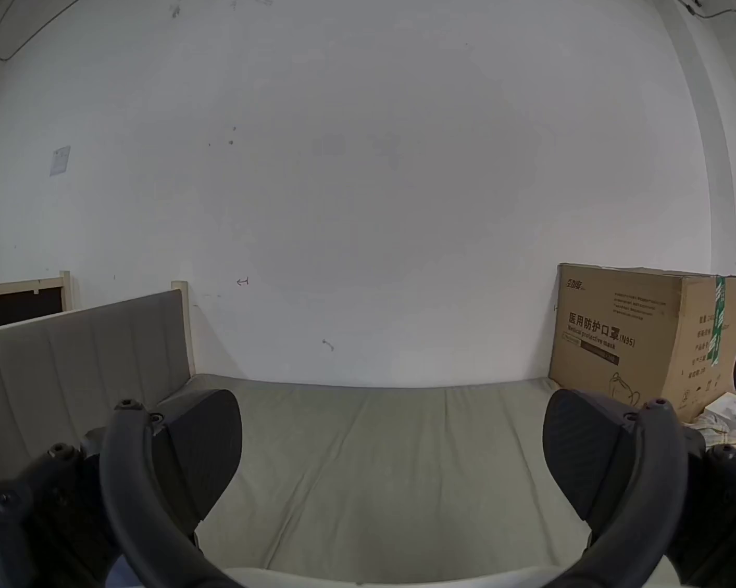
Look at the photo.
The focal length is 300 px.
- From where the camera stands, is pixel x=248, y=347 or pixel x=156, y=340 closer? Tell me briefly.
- pixel x=156, y=340
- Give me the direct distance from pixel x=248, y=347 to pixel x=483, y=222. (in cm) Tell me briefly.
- 100.8 cm
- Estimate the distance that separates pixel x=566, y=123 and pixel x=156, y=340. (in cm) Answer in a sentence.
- I get 178.1 cm.
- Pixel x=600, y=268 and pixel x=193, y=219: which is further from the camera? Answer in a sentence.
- Pixel x=193, y=219 is further away.
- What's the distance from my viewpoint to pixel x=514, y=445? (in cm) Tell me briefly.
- Roughly 68.4 cm from the viewpoint.
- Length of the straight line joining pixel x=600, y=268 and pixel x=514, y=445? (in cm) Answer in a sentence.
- That's roughly 63.8 cm.
